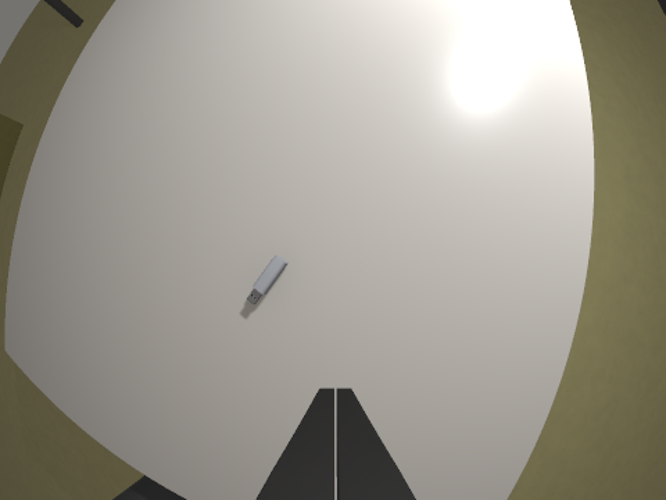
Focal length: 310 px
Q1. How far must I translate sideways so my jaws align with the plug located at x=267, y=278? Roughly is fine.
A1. About 6 cm left.

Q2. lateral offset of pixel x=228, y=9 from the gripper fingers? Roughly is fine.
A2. Just about 14 cm left.

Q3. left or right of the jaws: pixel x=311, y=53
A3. Left, as far as I can tell.

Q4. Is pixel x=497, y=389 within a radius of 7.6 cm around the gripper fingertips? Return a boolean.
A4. false

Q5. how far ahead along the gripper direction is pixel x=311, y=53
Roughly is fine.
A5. About 15 cm along the axis.

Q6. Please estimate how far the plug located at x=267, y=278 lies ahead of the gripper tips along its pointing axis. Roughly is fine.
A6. Estimated 11 cm.

